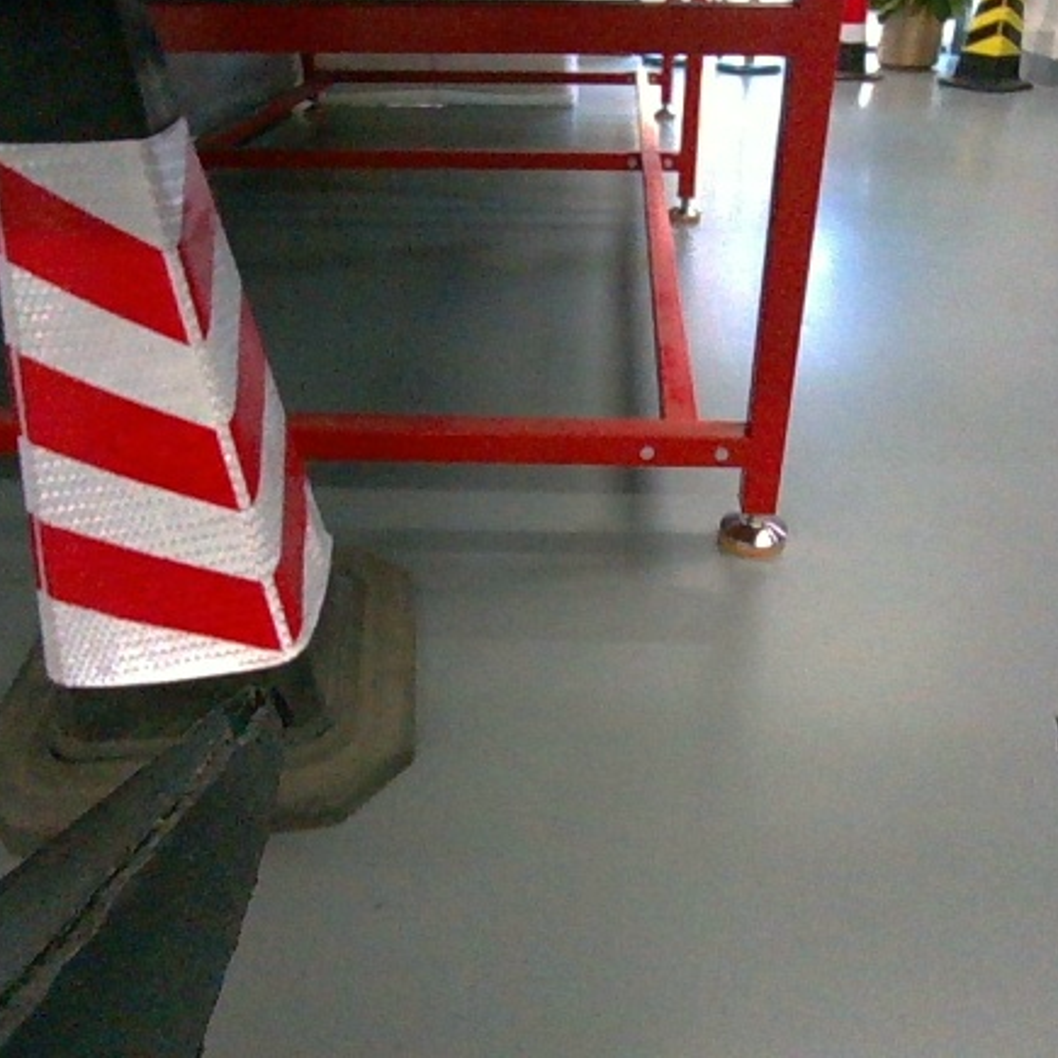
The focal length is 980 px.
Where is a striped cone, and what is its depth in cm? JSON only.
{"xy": [181, 546], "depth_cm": 74.2}
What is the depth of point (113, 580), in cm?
74.3
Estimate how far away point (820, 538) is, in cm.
114.4
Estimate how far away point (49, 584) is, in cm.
73.3
